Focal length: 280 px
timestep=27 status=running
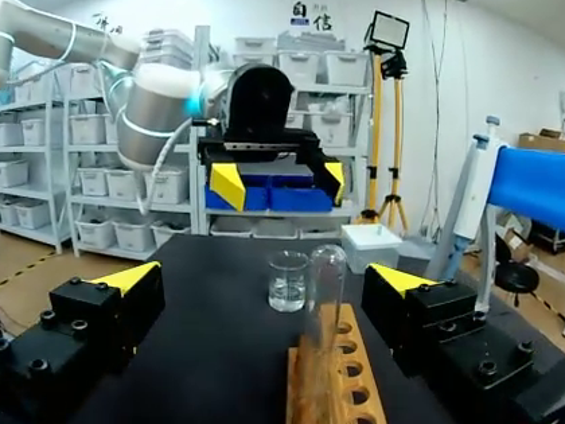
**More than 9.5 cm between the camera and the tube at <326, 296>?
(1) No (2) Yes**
2

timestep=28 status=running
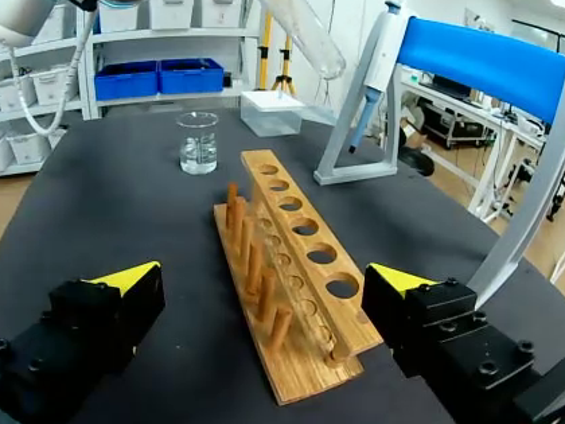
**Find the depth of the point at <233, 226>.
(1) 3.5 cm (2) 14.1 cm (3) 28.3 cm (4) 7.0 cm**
3

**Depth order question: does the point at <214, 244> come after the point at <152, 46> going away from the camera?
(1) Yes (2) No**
2

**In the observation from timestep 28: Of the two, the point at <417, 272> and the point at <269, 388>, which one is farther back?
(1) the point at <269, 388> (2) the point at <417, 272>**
2

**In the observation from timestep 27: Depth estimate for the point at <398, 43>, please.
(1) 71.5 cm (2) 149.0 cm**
2

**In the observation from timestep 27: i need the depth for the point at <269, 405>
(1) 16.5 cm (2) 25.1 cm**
2

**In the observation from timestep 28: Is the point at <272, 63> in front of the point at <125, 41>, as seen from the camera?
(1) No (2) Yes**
1

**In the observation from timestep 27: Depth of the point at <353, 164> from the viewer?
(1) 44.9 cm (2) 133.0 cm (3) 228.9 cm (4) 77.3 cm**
3

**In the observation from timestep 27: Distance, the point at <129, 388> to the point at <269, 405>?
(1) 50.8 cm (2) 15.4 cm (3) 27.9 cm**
2

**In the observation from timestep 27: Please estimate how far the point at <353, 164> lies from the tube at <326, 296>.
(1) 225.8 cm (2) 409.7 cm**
1

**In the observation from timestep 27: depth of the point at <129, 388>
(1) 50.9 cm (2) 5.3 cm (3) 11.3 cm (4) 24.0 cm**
4

